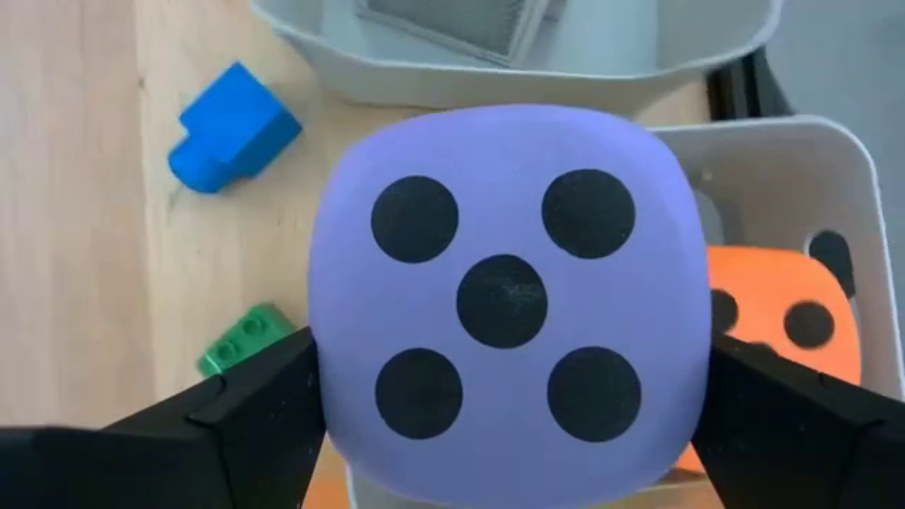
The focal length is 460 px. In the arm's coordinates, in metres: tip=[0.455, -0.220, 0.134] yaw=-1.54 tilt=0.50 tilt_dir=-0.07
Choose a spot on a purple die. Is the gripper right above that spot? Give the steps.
Purple die: at (505, 300)
Going straight down, the gripper lands at: (498, 335)
Offset right in the picture ≈ -0.003 m
Offset up in the picture ≈ 0.006 m
Picture right, in the arm's axes = (cos(yaw), sin(yaw)) = (cos(-1.54), sin(-1.54)) = (0.031, -1.000)
Picture up, in the arm's axes = (-sin(yaw), cos(yaw)) = (1.000, 0.031)
Move = offset right × picture right + offset up × picture up = -0.003 × (0.031, -1.000) + 0.006 × (1.000, 0.031) = (0.006, 0.003) m
Goal = tip + move = (0.455, -0.220) + (0.006, 0.003) = (0.461, -0.217) m
Length of the move = √(0.006² + 0.003²) = 0.007 m
Lined up (within 0.02 m)? 0.007 < 0.02, so yes
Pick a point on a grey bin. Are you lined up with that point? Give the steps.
Grey bin: at (806, 184)
Going straight down, the gripper lands at: (498, 335)
Offset right in the picture ≈ 0.139 m
Offset up in the picture ≈ 0.059 m
Picture right, in the arm's axes = (cos(yaw), sin(yaw)) = (cos(-1.54), sin(-1.54)) = (0.031, -1.000)
Picture up, in the arm's axes = (-sin(yaw), cos(yaw)) = (1.000, 0.031)
Move = offset right × picture right + offset up × picture up = 0.139 × (0.031, -1.000) + 0.059 × (1.000, 0.031) = (0.063, -0.137) m
Goal = tip + move = (0.455, -0.220) + (0.063, -0.137) = (0.518, -0.357) m
Length of the move = √(0.063² + (-0.137)²) = 0.151 m
Lined up (within 0.02 m)? 0.151 ≥ 0.02, so no
